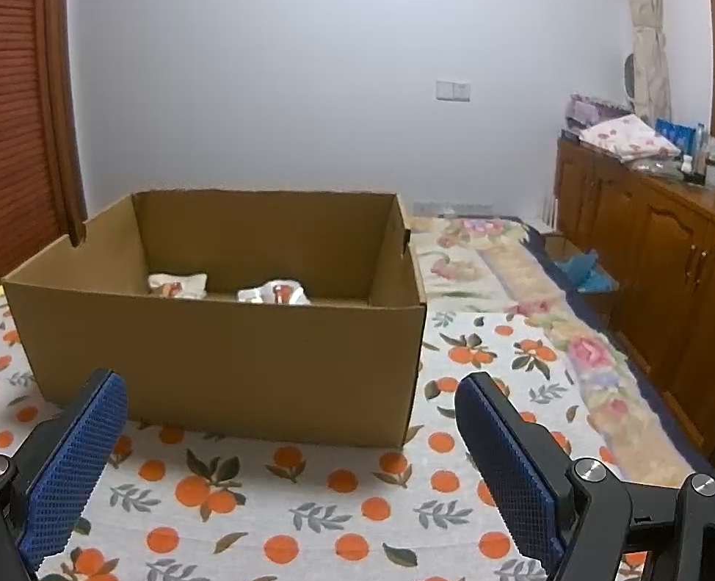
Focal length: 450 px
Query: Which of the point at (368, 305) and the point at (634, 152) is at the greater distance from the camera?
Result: the point at (634, 152)
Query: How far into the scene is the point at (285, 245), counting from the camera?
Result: approximately 0.49 metres
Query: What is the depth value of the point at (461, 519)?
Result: approximately 0.26 metres
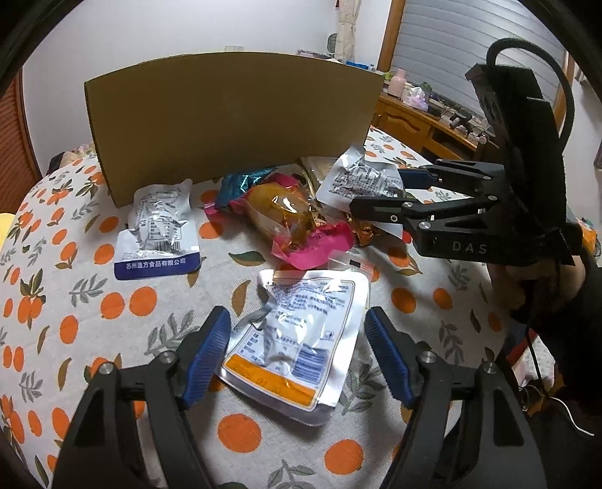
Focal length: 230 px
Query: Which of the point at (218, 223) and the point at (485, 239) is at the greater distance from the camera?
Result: the point at (218, 223)
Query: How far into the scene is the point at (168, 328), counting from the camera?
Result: approximately 0.11 metres
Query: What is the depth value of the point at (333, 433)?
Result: approximately 0.09 metres
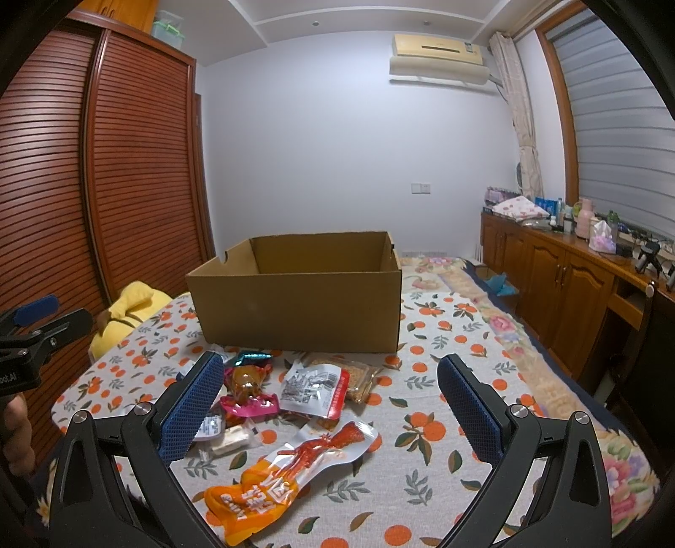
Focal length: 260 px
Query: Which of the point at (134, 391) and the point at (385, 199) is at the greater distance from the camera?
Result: the point at (385, 199)
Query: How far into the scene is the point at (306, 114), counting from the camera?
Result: approximately 1.89 metres
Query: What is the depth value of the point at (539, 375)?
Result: approximately 0.54 metres
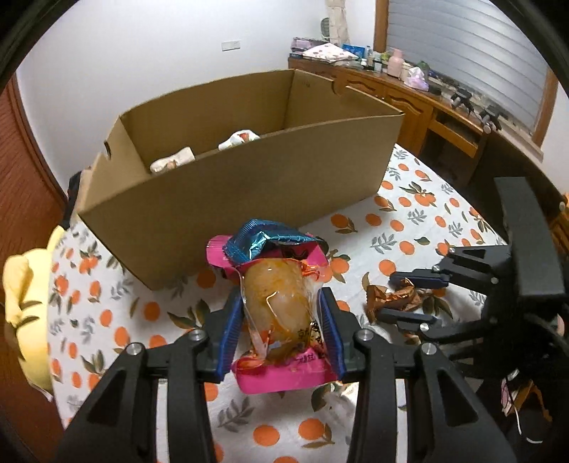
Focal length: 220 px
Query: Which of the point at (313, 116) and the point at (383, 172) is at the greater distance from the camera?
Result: the point at (313, 116)
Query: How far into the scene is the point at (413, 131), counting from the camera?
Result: approximately 1.07 metres
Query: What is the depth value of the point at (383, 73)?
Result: approximately 1.19 metres
